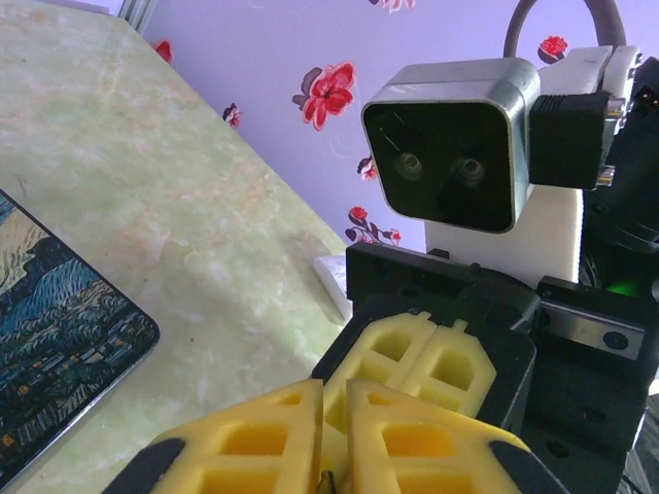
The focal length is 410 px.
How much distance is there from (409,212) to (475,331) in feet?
0.143

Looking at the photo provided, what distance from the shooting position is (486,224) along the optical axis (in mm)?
118

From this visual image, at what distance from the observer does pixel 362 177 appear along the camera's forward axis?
68.9 cm

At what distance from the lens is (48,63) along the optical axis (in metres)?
0.488

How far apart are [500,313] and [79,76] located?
58.5 centimetres

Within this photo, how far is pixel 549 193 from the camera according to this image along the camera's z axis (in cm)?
11.9

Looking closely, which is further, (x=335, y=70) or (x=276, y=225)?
(x=335, y=70)

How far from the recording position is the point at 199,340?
1.219 ft

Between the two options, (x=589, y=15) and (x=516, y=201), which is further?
(x=589, y=15)

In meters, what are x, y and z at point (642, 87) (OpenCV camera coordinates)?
(0.115, -0.059, 0.148)

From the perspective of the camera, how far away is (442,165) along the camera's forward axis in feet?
0.368

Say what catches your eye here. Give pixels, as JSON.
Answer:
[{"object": "key", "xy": [330, 482]}]

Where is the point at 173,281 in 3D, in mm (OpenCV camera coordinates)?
(-153, 34, 396)

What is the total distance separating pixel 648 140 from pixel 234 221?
1.441 feet

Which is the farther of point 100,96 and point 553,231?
point 100,96

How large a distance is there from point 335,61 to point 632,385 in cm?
62.9

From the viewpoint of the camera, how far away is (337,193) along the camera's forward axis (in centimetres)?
71.5

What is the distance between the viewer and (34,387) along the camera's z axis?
0.637ft
